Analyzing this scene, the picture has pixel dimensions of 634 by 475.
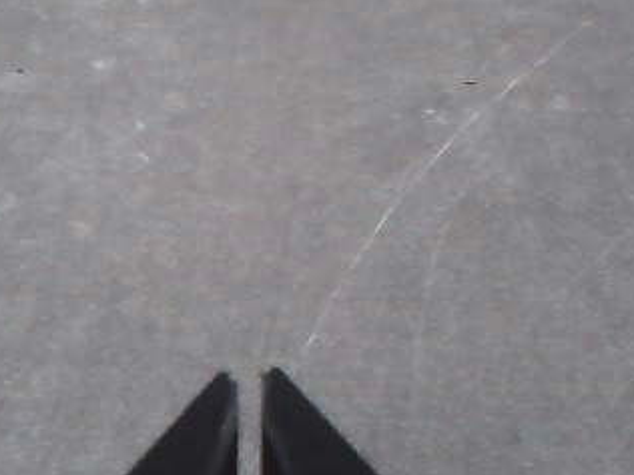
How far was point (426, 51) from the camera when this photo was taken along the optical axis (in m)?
0.494

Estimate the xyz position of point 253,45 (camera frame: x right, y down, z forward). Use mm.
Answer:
(-34, -104, 483)

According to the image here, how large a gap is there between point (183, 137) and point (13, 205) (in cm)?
8.6

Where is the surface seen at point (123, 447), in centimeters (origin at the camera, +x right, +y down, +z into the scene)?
(-5.6, 6.0, 26.0)

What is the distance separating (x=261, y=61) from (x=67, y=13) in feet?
0.390

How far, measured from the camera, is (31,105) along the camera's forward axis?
1.341 ft

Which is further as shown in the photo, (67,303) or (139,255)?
(139,255)

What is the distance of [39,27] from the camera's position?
1.559 ft

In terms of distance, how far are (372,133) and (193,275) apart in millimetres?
132

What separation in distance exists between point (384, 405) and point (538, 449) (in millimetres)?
46

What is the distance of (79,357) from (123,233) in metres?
0.066

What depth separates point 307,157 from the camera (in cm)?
39.6

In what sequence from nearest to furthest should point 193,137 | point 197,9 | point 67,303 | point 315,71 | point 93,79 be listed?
point 67,303
point 193,137
point 93,79
point 315,71
point 197,9

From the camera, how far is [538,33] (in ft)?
1.733

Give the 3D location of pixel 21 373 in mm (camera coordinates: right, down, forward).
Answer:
(-92, 43, 278)

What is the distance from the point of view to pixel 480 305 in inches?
12.88

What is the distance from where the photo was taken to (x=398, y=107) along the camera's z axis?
1.443 feet

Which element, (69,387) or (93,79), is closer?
(69,387)

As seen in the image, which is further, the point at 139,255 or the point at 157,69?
the point at 157,69

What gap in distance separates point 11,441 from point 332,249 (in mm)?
139

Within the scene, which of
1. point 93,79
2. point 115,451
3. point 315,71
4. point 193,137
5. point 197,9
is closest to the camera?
point 115,451

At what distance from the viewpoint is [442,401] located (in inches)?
11.36

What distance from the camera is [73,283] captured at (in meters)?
0.313
